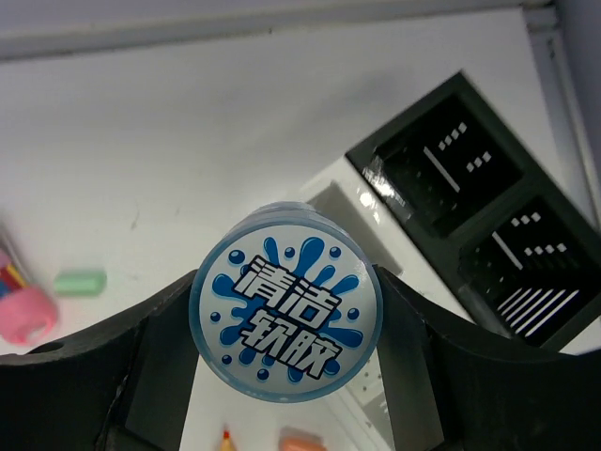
At what distance from the camera does the point at [503, 244] appear (centimetres)? A rough figure will do. Leave out the unit.
33
Let me know the depth of the point at [320, 148]. (in centimetres) A rough figure will do. Leave out the unit.
38
Tell me the distance from the camera to the point at [457, 137]. (in centimetres) A rough figure will do. Leave out the unit.
29
What distance separates the point at [233, 303] from the camera (centimetres)? A rough figure will do. Leave out the unit.
12
Check whether the distance from the camera to the point at [229, 131] is below 90cm. True or false?
true
Say the depth of the point at [235, 135]. (in centimetres) A rough figure will do. Leave out the unit.
38
What is the depth value of the point at [73, 379] (centimetres)? A rough figure will do. Leave out the unit.
6
